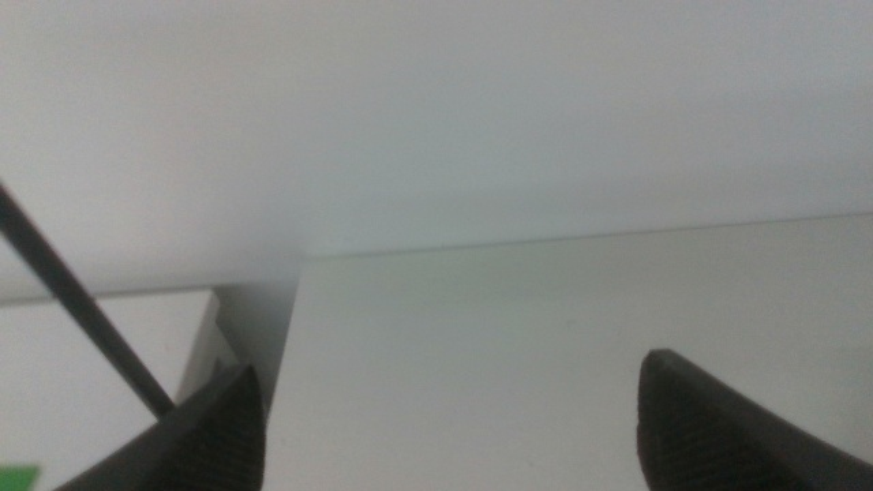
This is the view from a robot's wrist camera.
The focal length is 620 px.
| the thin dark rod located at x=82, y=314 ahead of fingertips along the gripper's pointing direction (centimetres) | 29.5 |
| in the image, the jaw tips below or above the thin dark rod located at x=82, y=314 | below |
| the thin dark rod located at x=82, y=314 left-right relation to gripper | left |
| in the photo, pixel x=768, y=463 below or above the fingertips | below |
